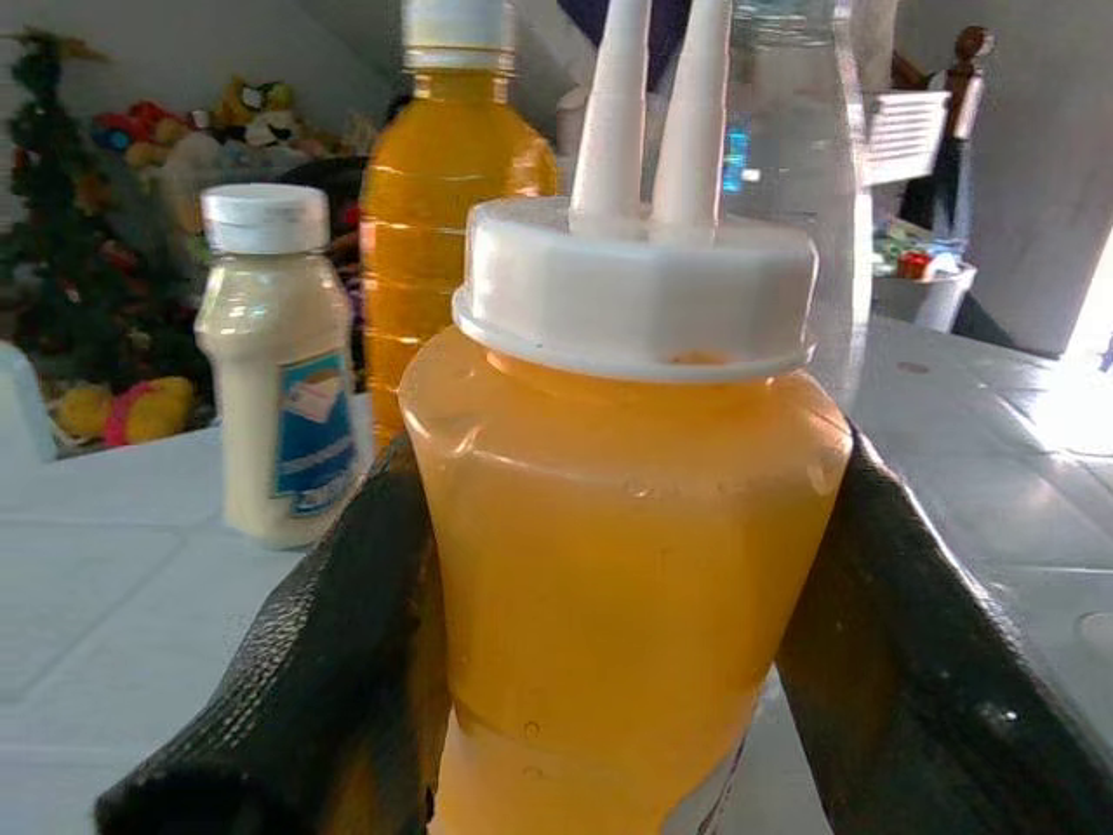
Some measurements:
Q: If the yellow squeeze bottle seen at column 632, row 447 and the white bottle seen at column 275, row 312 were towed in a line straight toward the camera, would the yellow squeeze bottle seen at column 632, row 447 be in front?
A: yes
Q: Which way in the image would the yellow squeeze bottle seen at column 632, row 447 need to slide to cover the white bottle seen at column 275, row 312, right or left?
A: left
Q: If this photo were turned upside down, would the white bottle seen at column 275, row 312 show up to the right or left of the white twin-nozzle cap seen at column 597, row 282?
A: right
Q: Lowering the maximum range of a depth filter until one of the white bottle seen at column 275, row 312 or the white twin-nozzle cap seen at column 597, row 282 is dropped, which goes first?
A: the white bottle
